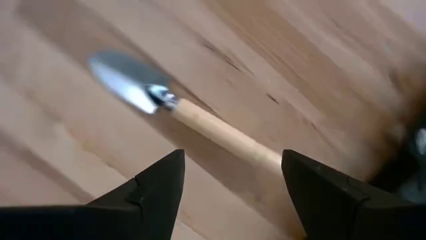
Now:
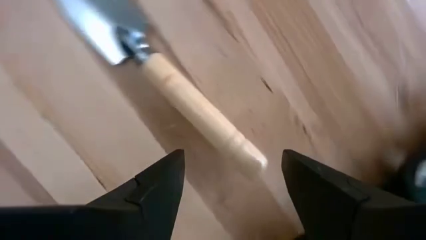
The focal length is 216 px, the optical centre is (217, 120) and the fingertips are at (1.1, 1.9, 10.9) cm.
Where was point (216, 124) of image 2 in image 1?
[239, 142]
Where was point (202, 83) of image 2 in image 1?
[220, 111]
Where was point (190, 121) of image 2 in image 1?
[219, 144]
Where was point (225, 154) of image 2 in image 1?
[253, 163]
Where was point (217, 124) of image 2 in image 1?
[240, 142]
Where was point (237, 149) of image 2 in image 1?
[262, 159]
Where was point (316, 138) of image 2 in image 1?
[325, 130]
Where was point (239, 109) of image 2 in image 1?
[255, 124]
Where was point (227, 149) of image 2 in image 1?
[254, 159]
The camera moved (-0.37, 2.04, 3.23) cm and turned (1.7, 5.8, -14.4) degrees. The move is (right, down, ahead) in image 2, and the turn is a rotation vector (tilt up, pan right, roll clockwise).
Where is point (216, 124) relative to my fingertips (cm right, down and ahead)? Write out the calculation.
Same point in image 1: (239, 142)
Lens distortion: small
Without the rotation = (239, 142) rotated by (-1.7, -5.8, 14.4) degrees = (210, 150)
Parallax in y = 150 − 124 = 26 px
Pixels from centre = 150 − 120 = 30 px
Depth = (focal length × move down − pixels from centre × move ahead) ÷ parallax = (216 × 2.04 − 30 × 3.23) ÷ 26 = (440.64 − 96.9) ÷ 26 = 343.74 ÷ 26 = 13.2 cm
Right of the camera = (x − centre x) × depth ÷ focal length = (216 − 217) × 13.2 ÷ 216 = -0.1 cm
Down from the camera = (y − centre y) × depth ÷ focal length = (124 − 120) × 13.2 ÷ 216 = 0.2 cm
Offset = (right, down, depth) − fingertips = (-0.1, 0.2, 13.2) − (1.1, 1.9, 10.9) = (-1.2, -1.7, 2.3) cm
Would the fingertips close on that exact spot? no
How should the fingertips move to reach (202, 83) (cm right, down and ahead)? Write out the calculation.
Same point in image 1: (220, 111)
Lens distortion: small
Without the rotation = (220, 111) rotated by (-1.7, -5.8, 14.4) degrees = (200, 116)
Parallax in y = 116 − 83 = 33 px
Pixels from centre = 116 − 120 = -4 px
Depth = (focal length × move down − pixels from centre × move ahead) ÷ parallax = (216 × 2.04 − (-4) × 3.23) ÷ 33 = (440.64 − (-12.92)) ÷ 33 = 453.56 ÷ 33 = 13.7 cm
Right of the camera = (x − centre x) × depth ÷ focal length = (202 − 217) × 13.7 ÷ 216 = -1.0 cm
Down from the camera = (y − centre y) × depth ÷ focal length = (83 − 120) × 13.7 ÷ 216 = -2.3 cm
Offset = (right, down, depth) − fingertips = (-1.0, -2.3, 13.7) − (1.1, 1.9, 10.9) = (-2.1, -4.2, 2.8) cm
Would the fingertips close on that exact spot? no
